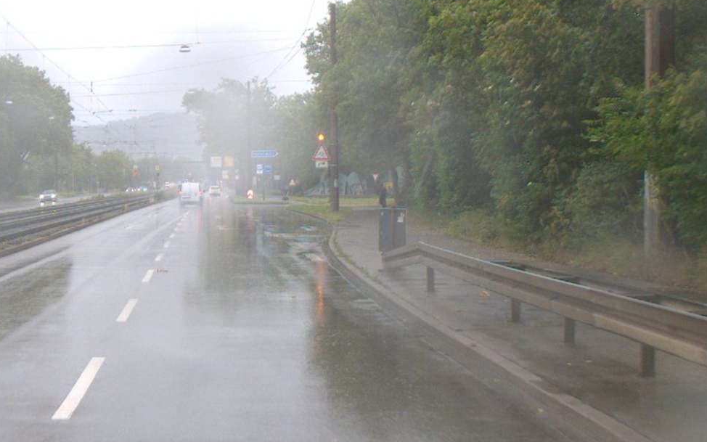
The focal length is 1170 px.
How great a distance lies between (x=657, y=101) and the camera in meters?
17.9

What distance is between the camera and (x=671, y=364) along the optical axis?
9.77m

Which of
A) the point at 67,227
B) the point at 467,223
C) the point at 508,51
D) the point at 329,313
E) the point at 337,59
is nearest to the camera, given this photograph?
the point at 508,51

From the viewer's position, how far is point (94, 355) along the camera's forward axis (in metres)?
10.7

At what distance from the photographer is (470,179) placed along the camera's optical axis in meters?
37.2

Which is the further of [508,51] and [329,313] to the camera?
[329,313]

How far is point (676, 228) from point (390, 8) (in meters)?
49.0

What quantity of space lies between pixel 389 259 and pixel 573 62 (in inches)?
211

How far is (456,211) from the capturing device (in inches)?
1489

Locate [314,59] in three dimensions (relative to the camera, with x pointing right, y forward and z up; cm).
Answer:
(-266, 7973, 1045)

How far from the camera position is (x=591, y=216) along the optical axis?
2184 cm

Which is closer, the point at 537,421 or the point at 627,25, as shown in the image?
the point at 537,421

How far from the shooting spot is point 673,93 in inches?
716

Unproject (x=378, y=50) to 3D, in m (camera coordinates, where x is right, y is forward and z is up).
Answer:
(1.36, 64.41, 8.90)

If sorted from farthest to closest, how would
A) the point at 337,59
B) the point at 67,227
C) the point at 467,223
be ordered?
the point at 337,59, the point at 67,227, the point at 467,223

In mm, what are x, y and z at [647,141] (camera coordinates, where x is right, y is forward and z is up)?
(4353, 17961, 1141)

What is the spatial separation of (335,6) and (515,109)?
55.3 metres

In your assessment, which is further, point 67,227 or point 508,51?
point 67,227

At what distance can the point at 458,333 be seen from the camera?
40.5ft

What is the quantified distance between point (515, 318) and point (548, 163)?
10.8m

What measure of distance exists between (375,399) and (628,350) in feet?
9.50

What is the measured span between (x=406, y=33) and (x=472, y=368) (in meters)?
54.7

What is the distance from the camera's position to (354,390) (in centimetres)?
931
